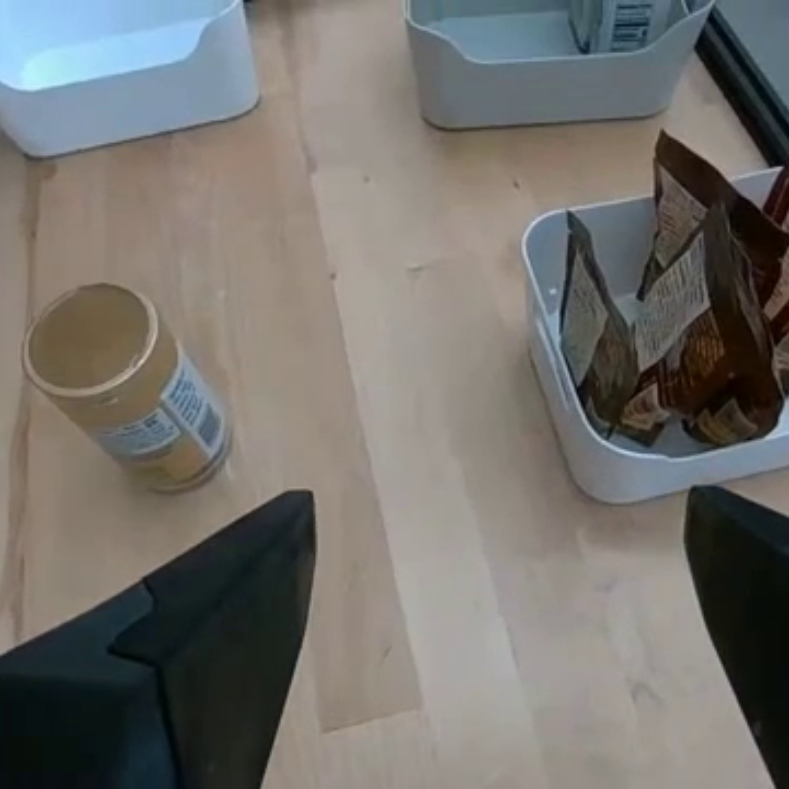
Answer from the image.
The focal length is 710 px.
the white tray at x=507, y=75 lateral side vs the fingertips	right
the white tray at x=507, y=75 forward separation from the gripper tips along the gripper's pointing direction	39.5 centimetres
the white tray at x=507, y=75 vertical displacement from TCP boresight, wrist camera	9.0 centimetres up
